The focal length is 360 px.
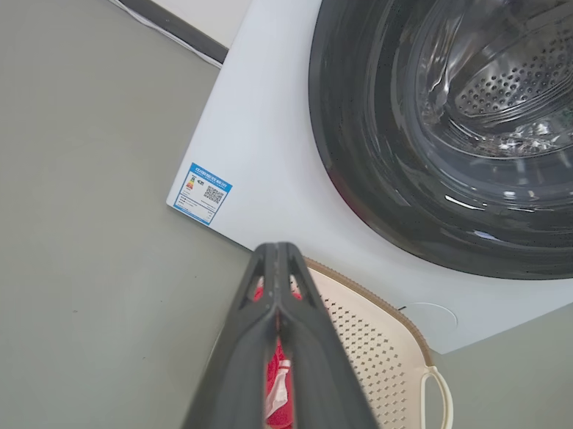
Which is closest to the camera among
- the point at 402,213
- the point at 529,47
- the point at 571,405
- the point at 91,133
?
the point at 529,47

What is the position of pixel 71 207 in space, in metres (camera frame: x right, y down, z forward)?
(-0.335, -0.010, 0.555)

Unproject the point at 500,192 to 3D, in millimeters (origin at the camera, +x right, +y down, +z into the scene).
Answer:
(266, -28, 452)

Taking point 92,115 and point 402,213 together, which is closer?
point 402,213

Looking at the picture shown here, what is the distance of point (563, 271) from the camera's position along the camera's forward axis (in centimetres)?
46.1

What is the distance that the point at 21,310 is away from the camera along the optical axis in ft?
1.475

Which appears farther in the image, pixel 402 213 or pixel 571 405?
pixel 571 405

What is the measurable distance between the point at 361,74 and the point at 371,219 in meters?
0.195

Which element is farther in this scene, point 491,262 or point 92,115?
point 92,115

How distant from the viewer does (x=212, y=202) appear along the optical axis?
1.899 feet

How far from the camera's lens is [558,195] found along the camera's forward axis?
433 mm

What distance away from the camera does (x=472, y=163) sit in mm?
451

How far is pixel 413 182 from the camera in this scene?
1.467 ft

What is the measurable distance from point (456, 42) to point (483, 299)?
15.95 inches

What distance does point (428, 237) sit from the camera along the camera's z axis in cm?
48.4

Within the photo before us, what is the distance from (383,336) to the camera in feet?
1.872

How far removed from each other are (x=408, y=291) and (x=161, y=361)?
0.396 meters

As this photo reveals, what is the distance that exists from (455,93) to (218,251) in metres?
0.433

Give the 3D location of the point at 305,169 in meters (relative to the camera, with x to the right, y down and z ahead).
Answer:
(0.024, -0.061, 0.485)

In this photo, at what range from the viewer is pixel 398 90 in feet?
1.280

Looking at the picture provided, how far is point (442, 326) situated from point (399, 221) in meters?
0.300

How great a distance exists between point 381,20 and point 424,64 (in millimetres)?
79

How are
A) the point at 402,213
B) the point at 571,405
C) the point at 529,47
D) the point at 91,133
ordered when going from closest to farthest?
the point at 529,47 → the point at 402,213 → the point at 91,133 → the point at 571,405
